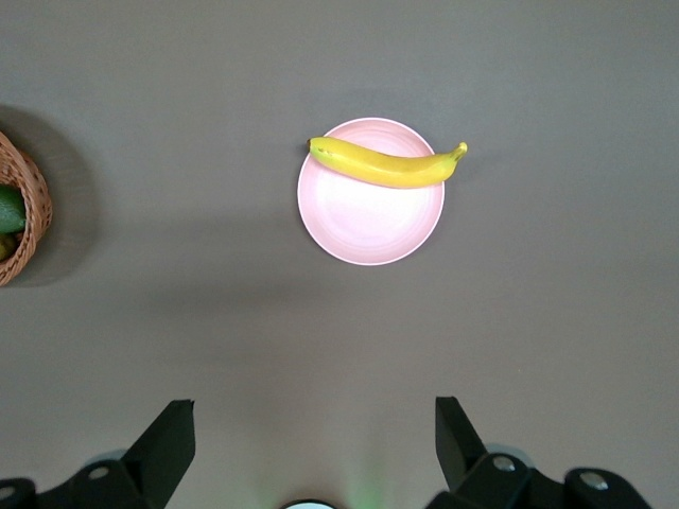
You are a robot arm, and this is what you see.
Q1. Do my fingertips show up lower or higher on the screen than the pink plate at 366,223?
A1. Lower.

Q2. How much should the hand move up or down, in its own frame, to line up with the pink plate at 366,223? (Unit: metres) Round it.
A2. 0.06 m up.

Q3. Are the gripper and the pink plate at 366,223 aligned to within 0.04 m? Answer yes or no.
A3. No.

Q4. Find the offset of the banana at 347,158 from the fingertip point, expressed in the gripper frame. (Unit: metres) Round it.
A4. 0.02 m right, then 0.14 m up, then 0.37 m forward.

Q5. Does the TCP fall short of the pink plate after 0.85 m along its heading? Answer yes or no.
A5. No.

